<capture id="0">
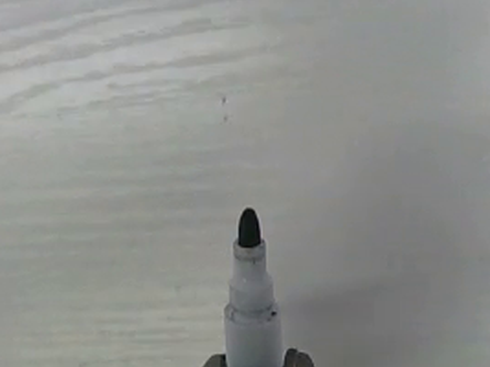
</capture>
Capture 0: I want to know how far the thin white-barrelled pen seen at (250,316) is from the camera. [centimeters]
roughly 11.4 centimeters
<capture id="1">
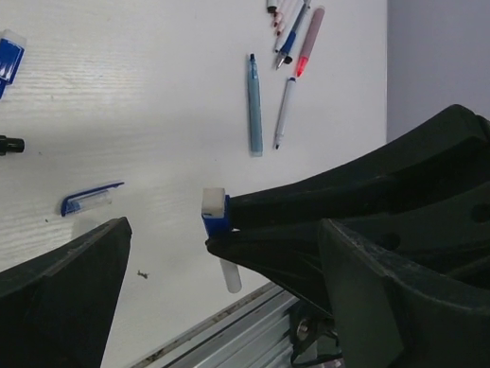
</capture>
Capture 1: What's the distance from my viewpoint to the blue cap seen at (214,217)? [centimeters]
roughly 15.9 centimeters
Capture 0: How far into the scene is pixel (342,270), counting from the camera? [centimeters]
roughly 16.0 centimeters
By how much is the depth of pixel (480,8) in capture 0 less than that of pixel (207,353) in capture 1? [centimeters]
22.8 centimeters
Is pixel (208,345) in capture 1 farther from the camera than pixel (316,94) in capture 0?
yes
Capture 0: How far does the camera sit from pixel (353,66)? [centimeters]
roughly 15.1 centimeters
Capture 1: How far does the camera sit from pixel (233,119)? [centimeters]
roughly 37.0 centimeters
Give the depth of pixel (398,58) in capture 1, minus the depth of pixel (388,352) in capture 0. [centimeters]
53.8 centimeters
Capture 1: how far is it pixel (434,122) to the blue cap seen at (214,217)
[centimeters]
roughly 10.2 centimeters
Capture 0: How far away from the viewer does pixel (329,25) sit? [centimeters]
roughly 15.0 centimeters
